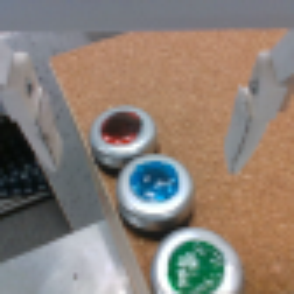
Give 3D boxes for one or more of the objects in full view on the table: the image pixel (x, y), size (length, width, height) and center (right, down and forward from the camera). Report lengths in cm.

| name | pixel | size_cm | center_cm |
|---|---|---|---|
| silver tin with blue top | [155, 194] | [6.5, 6.4, 4.4] | [0.7, 4.4, 32.7] |
| silver tin with red top | [120, 134] | [6.5, 5.9, 4.2] | [-2.3, -0.4, 37.4] |

